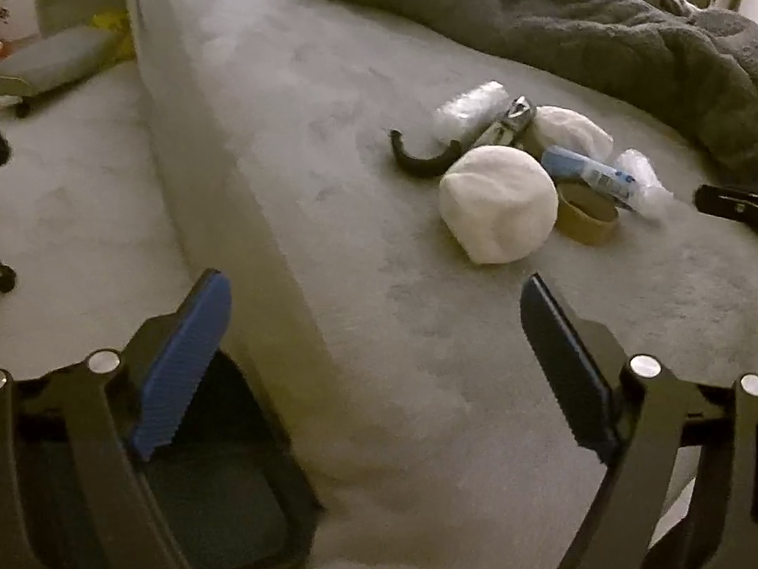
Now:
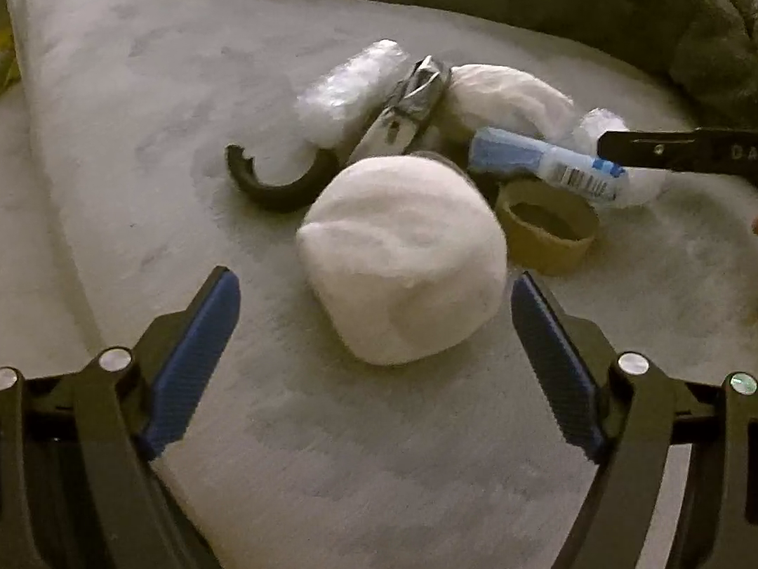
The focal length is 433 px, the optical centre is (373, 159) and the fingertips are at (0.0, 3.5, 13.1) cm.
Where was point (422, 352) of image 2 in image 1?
[505, 258]
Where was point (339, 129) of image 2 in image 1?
[463, 132]
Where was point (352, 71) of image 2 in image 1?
[472, 98]
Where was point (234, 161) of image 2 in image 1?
[395, 140]
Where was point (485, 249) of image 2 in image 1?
[548, 196]
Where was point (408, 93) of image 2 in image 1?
[510, 115]
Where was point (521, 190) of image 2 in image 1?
[571, 191]
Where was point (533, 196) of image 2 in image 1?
[579, 197]
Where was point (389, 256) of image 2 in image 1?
[498, 192]
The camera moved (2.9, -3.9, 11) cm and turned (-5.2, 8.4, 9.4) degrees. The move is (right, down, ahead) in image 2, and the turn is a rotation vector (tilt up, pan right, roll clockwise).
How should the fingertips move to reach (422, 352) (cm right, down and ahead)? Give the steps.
Same point in image 1: (505, 258)
Lens distortion: large, but it mostly cancels out here
With the camera's turn undone = (505, 258) rotated by (5.2, -8.4, -9.4) degrees = (447, 198)
Parallax in y = 198 - 352 = -154 px
Pixels from centre = 198 - 159 = 39 px
Depth = (focal length × move down - pixels from centre × move ahead) / parallax = (433 × (-3.9) - 39 × 11) / (-154) = (-1688.7 - 429) / (-154) = -2117.7 / (-154) = 13.8 cm
Right of the camera ≈ 1.7 cm
Down from the camera ≈ 6.7 cm
Offset = (right, down, depth) - fingertips = (1.7, 6.7, 13.8) - (0.0, 3.5, 13.1) = (1.7, 3.2, 0.7) cm
Would the fingertips close on that exact spot? no
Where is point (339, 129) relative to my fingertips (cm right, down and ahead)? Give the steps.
Same point in image 1: (463, 132)
Lens distortion: too large to triangulate
Depth ≈ 19.6 cm
Right of the camera = (x - centre x) × depth / focal length = (339 - 373) × 19.6 / 433 = -1.5 cm
Down from the camera = (y - centre y) × depth / focal length = (129 - 159) × 19.6 / 433 = -1.4 cm
Offset = (right, down, depth) - fingertips = (-1.5, -1.4, 19.6) - (0.0, 3.5, 13.1) = (-1.5, -4.9, 6.5) cm
Would the fingertips close on that exact spot? no
